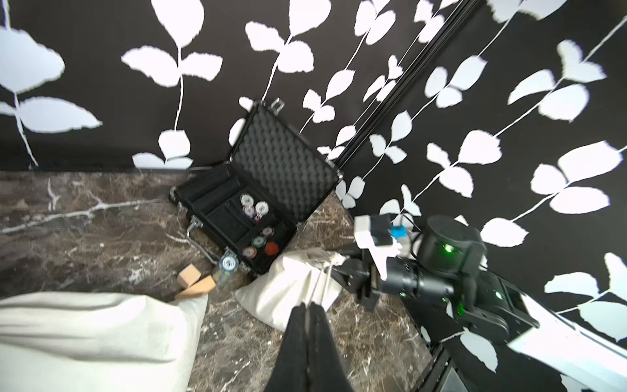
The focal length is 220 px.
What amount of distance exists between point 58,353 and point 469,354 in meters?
0.97

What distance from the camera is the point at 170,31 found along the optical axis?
396 millimetres

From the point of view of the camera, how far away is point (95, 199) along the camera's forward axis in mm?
455

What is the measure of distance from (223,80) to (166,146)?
0.735 ft

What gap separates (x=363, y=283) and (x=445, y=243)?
0.13m

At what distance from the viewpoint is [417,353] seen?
666 mm

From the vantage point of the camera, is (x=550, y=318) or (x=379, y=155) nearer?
(x=550, y=318)

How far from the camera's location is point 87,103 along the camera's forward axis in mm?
419

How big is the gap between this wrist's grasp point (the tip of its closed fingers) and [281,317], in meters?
0.36

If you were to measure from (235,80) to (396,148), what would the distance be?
61.6cm

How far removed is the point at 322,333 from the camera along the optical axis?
75mm

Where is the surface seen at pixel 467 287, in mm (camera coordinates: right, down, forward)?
(216, 123, 296)

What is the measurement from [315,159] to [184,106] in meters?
0.34

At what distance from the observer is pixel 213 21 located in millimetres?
415

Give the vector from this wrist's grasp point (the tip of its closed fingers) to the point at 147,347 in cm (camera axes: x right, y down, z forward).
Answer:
(-22.2, 15.3, 20.7)

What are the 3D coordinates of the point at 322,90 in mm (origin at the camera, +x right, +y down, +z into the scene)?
(44, -285, 673)

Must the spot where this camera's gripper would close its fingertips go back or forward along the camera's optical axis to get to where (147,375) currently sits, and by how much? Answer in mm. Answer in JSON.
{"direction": "forward", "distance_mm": 186}

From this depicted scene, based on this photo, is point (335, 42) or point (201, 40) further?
point (335, 42)

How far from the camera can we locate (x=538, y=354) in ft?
0.94

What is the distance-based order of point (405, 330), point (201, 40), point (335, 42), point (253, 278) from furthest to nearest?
point (405, 330) > point (335, 42) > point (253, 278) > point (201, 40)

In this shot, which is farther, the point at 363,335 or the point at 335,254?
the point at 363,335

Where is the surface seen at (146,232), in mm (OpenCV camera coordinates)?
(-346, 85, 469)

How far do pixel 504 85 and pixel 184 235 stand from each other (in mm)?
922

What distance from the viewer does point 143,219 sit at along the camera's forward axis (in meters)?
0.48

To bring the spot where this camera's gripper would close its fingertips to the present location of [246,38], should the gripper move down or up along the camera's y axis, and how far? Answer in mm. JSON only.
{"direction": "up", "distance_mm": 352}

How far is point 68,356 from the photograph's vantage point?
246mm

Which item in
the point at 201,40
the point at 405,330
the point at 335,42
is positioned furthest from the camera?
the point at 405,330
